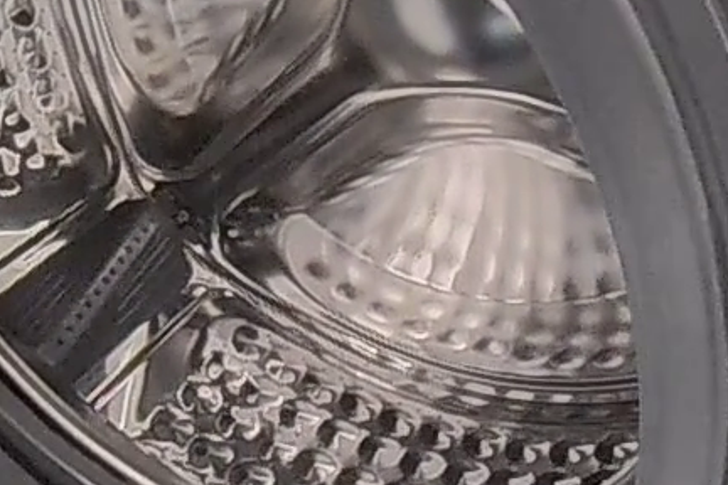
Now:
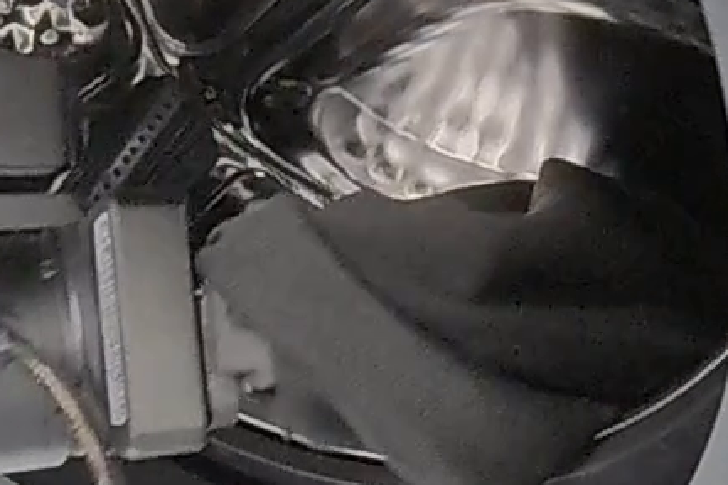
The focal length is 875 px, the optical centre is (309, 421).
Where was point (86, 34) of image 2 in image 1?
[69, 158]
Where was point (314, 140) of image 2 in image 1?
[279, 262]
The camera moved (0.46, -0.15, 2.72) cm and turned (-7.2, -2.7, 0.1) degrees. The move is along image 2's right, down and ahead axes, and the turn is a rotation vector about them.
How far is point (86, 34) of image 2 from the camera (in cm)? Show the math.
Match in image 1: (69, 158)
Lens distortion: too large to triangulate
Estimated depth ≈ 47.8 cm
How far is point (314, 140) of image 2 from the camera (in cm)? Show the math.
Match in image 1: (279, 262)
Lens distortion: too large to triangulate
Estimated depth ≈ 49.8 cm
